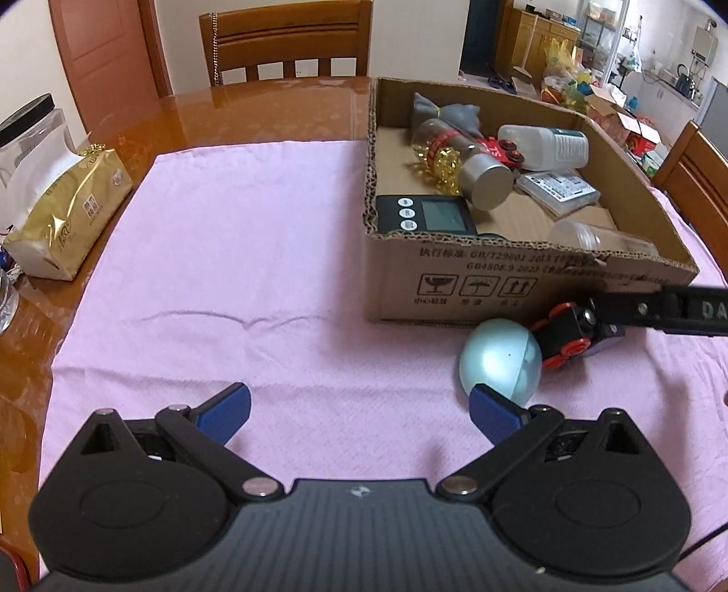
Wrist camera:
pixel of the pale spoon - no pale spoon in this image
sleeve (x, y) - not found
cardboard box in view - yes
range to pixel x=143, y=495 - 0.050 meters
